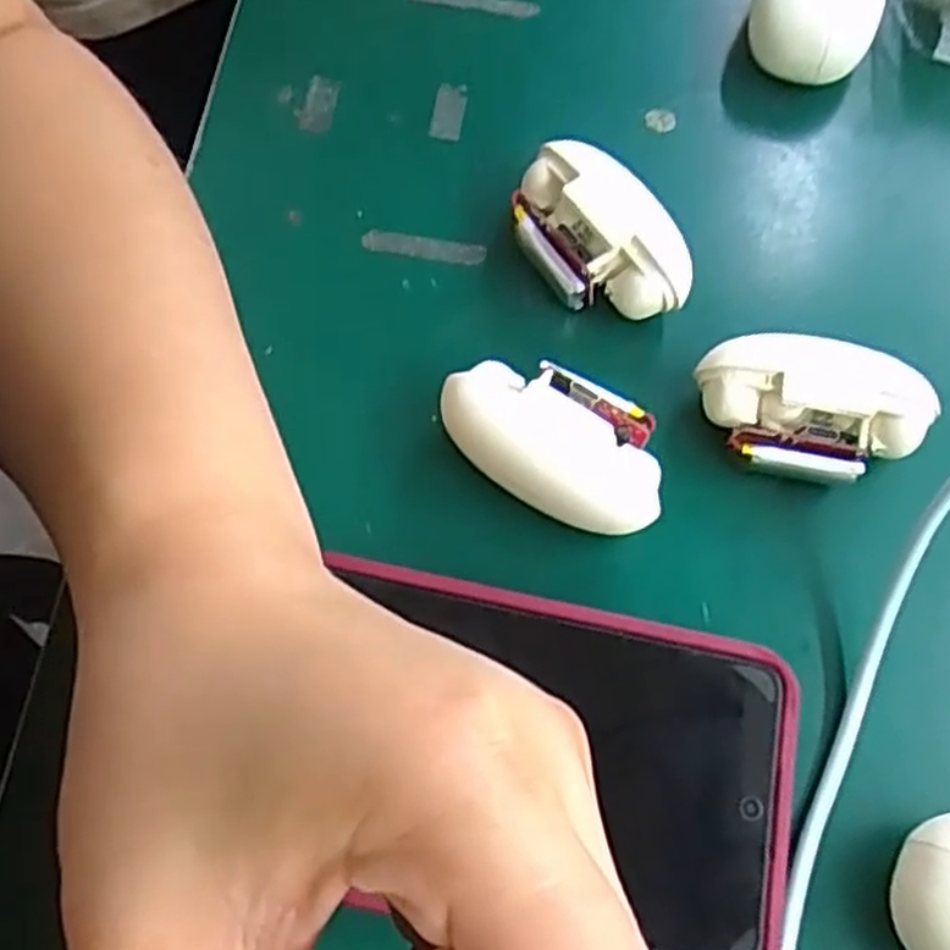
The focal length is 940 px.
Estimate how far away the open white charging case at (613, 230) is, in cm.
28.7
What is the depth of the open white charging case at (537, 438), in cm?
26.4
